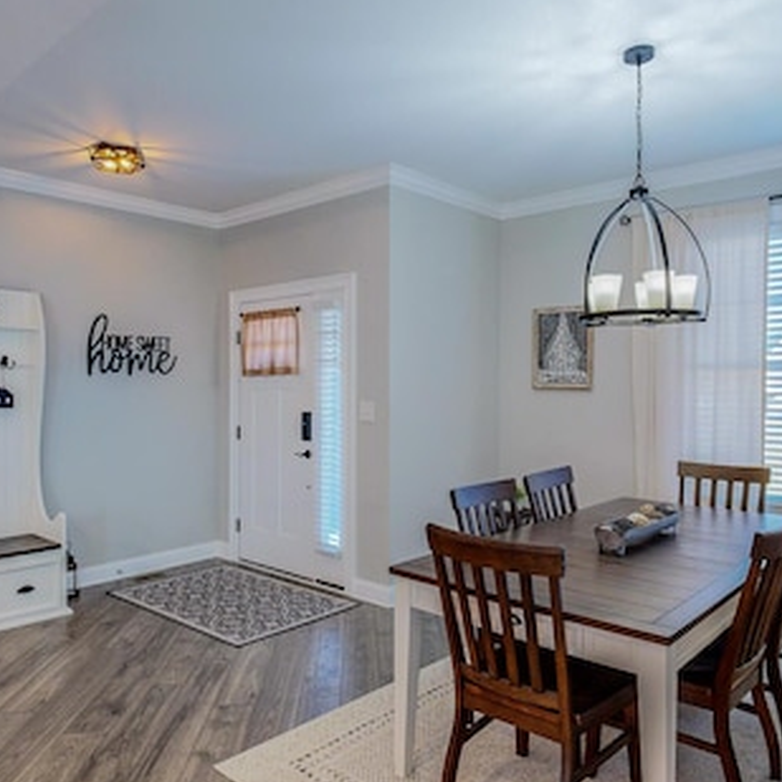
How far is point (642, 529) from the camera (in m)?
2.66
